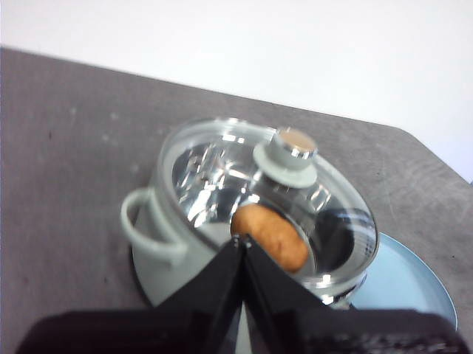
Input: In the approach direction, what's the distance between the fingertips and the orange-brown potato at [273, 236], in inches?
Output: The orange-brown potato at [273, 236]: 7.4 inches.
Input: What lateral offset do the fingertips have to make up to be aligned with the orange-brown potato at [273, 236], in inches?
Output: About 1.3 inches right.
